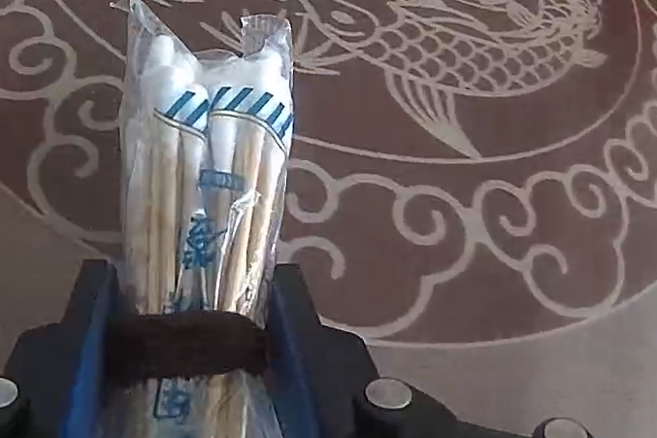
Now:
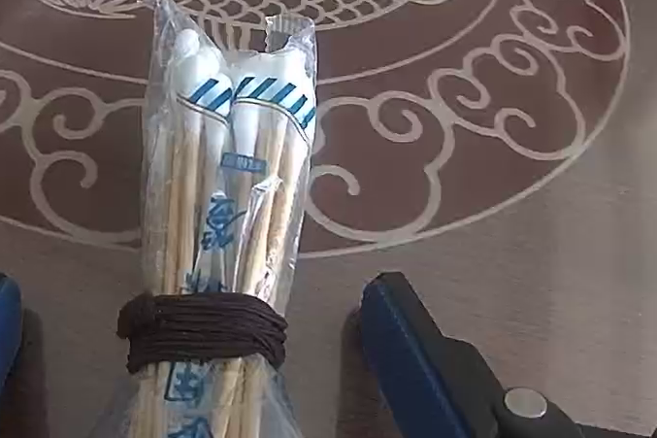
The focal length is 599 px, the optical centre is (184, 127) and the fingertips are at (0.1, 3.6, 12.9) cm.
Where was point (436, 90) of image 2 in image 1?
[610, 162]
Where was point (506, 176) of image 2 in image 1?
out of view
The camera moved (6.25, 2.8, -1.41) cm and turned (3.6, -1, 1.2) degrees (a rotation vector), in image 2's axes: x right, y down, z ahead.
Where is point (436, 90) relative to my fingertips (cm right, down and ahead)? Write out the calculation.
In image 1: (610, 162)
Lens distortion: too large to triangulate
Depth ≈ 16.2 cm
Right of the camera ≈ 7.3 cm
Down from the camera ≈ -1.1 cm
Offset = (right, down, depth) - fingertips = (7.3, -1.1, 16.2) - (0.1, 3.6, 12.9) = (7.2, -4.7, 3.3) cm
Between the fingers? no
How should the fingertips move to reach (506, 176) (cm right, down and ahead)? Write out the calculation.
In image 1: out of view, so can't triangulate
Depth ≈ 14.4 cm
Right of the camera ≈ 8.6 cm
Down from the camera ≈ 1.3 cm
Offset = (right, down, depth) - fingertips = (8.6, 1.3, 14.4) - (0.1, 3.6, 12.9) = (8.5, -2.3, 1.5) cm
Between the fingers? no
